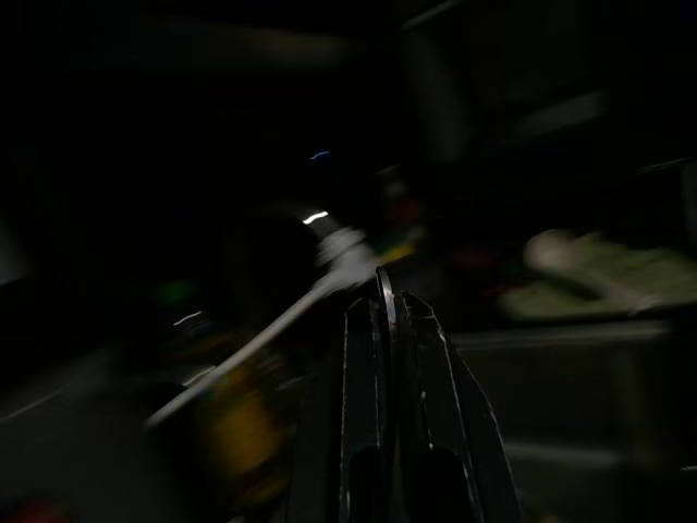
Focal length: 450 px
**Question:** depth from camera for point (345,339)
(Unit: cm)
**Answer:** 8.4 centimetres

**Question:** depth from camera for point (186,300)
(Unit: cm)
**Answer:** 44.6 centimetres

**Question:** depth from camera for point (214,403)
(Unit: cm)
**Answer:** 46.7 centimetres

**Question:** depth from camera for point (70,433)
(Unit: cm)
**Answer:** 31.6 centimetres

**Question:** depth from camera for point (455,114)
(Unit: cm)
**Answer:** 91.4 centimetres

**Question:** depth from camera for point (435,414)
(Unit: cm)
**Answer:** 6.8 centimetres

